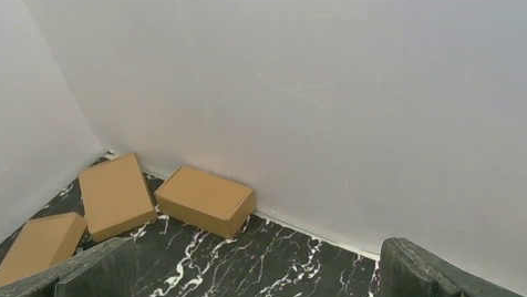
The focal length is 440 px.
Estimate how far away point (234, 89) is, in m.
0.72
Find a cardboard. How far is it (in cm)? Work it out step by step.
Pixel: (117, 202)
Opposite edges: (85, 207), (147, 186)
Size in pixels = √((147 - 85)² + (207 - 186)²) = 65 px
True size ≈ 13.3 cm
Distance from the camera = focal length · true size / size in pixels = 440 · 13.3 / 65 = 90.0 cm
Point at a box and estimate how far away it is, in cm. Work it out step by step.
Pixel: (208, 202)
Opposite edges: (163, 184), (248, 216)
Size in pixels = √((248 - 163)² + (216 - 184)²) = 91 px
True size ≈ 19.1 cm
Distance from the camera = focal length · true size / size in pixels = 440 · 19.1 / 91 = 92.4 cm
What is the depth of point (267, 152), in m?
0.78
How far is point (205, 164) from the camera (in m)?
0.91
